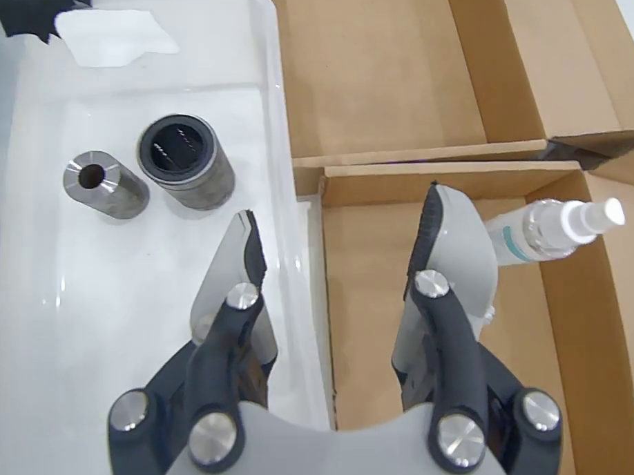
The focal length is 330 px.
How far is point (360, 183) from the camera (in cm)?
24.4
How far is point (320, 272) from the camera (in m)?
0.28
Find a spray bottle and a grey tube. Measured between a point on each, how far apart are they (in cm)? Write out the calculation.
Spray bottle: pixel (543, 230), depth ≈ 20.3 cm
Grey tube: pixel (103, 184), depth ≈ 21.9 cm
Difference in the image plane ≈ 29.0 cm
Depth difference = 21.9 − 20.3 = 1.6 cm
Straight-line distance = √(difference in the image plane² + depth difference²) = √(29.0² + 1.6²) = 29.0 cm
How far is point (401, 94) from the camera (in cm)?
32.7
